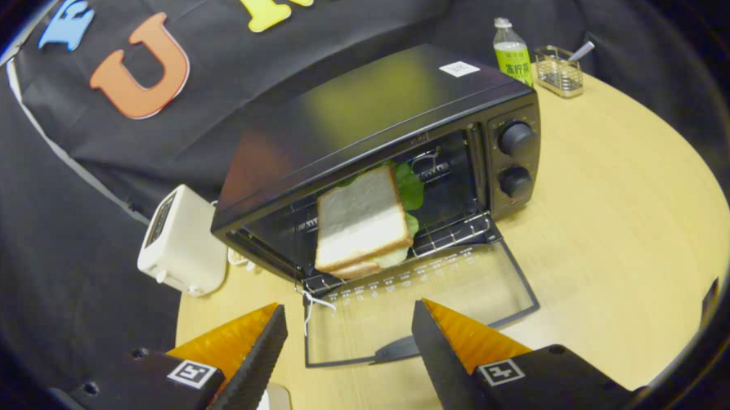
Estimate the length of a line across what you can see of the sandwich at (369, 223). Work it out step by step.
Physical size ≈ 10.5 cm
Endpoints: (316, 246), (404, 209)
Apparent size = √((404 - 316)² + (246 - 209)²) = 95 px
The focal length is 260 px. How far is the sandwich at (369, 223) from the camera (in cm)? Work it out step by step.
Depth = focal length · physical size / apparent size = 260 · 10.5 / 95 = 28.7 cm
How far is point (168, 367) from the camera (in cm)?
5.4
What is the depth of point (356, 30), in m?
0.504
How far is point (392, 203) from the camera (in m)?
0.276
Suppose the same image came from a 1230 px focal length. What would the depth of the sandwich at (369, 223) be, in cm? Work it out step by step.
Depth = focal length · physical size / apparent size = 1230 · 10.5 / 95 = 135.9 cm
